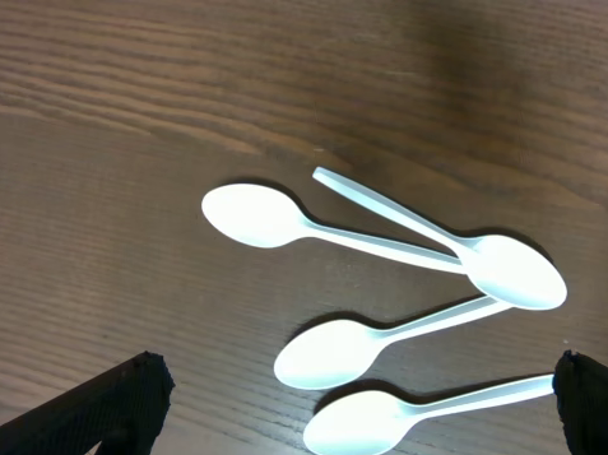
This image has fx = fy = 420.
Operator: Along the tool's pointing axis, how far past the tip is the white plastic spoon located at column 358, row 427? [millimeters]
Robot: 99 mm
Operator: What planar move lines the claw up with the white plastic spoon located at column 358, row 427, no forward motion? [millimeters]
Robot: right: 1 mm; down: 143 mm
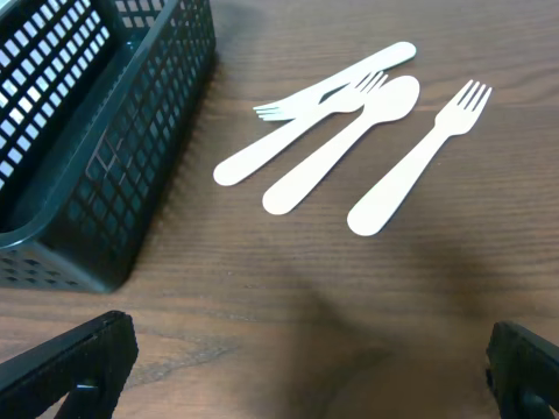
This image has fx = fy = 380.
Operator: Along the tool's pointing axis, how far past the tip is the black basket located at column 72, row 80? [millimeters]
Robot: 260 mm
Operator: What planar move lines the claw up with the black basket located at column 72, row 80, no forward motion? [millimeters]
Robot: left: 202 mm; up: 37 mm
